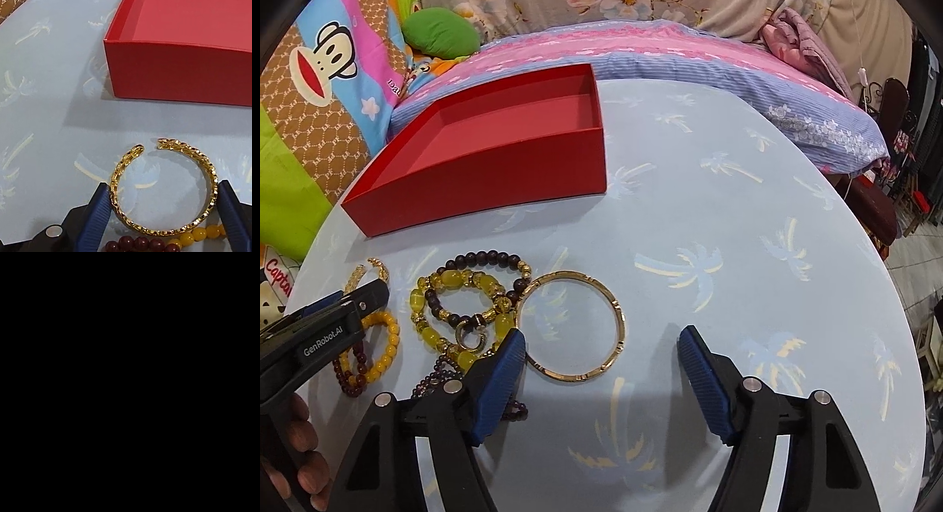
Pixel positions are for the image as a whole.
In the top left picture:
Which has more distance from the camera: pixel (199, 119) or pixel (234, 174)?
Answer: pixel (199, 119)
What depth would a depth sensor at the camera report for pixel (147, 234) (cm)? No need to be exact.
Answer: approx. 11 cm
depth from camera for the empty red box at pixel (240, 85)
Use cm. No need to be exact.
Answer: approx. 13 cm
Camera-to-pixel (61, 112) range (cm)? No need to be exact.
Answer: approx. 16 cm
Please estimate how far pixel (199, 119) lies from the empty red box at pixel (240, 85). Use cm. No need to be exact.
Answer: approx. 4 cm
